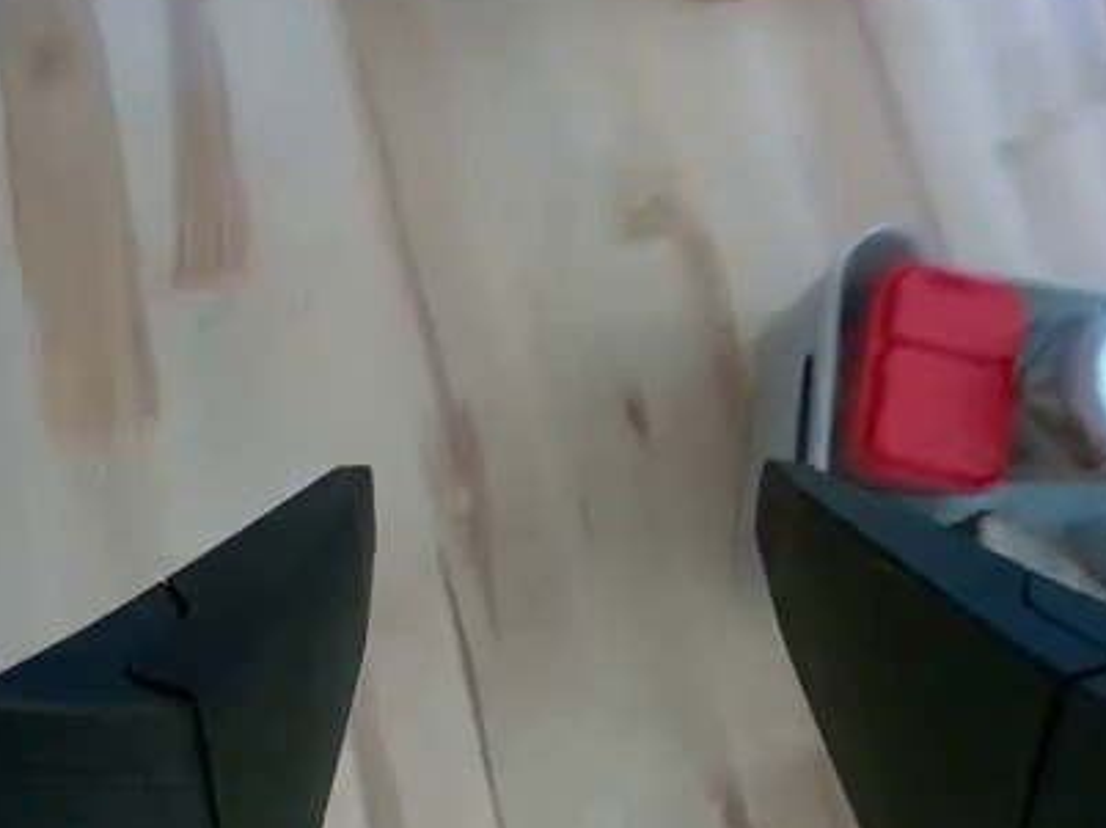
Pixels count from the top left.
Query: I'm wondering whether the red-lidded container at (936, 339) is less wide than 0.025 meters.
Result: nope
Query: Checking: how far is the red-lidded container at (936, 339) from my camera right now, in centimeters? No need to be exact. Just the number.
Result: 27
